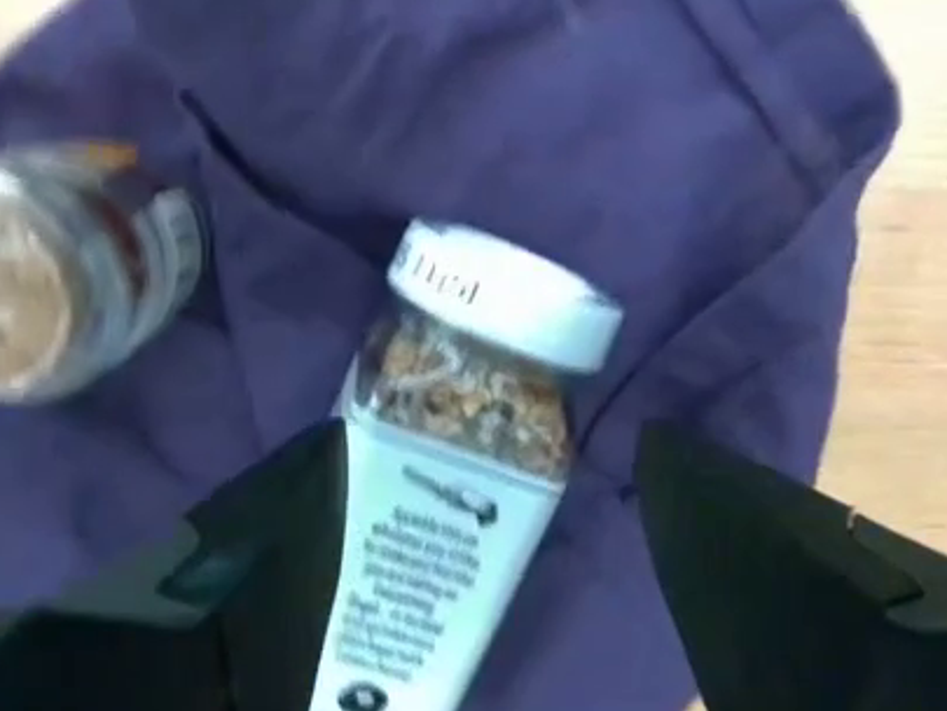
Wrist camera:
- Sliding the white-capped spice jar at (459, 452) straight sideways in the image until it meets the small round jar at (12, 277), which direction would it travel: right or left?
- left
- To make space for a caption beside the white-capped spice jar at (459, 452), away from the small round jar at (12, 277), should the image be padded on the left or right edge?
- right
- If pixel rows were numbered from the bottom of the photo upward, which of the small round jar at (12, 277) or the white-capped spice jar at (459, 452) would sit on a higher-numbered row?
- the small round jar
- Which side edge of the frame is the purple cloth at (623, 113) farthest from: left or right?
- left
